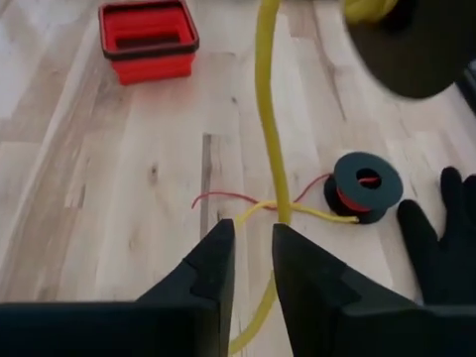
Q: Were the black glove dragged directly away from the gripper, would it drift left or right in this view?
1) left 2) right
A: 2
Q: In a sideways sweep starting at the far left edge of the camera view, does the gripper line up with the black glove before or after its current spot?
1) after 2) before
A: 1
